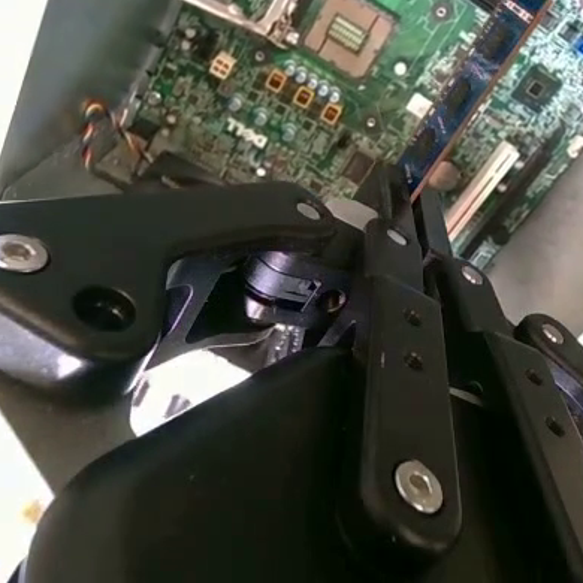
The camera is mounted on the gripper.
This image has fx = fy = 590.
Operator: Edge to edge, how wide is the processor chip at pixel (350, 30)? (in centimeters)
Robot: Approximately 3.9 cm.
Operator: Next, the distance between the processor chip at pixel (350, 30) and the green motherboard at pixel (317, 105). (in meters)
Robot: Approximately 0.048 m.
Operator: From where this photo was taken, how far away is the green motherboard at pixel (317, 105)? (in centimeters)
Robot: Approximately 35.3 cm.
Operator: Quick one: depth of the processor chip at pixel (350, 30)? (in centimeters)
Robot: Approximately 33.1 cm.
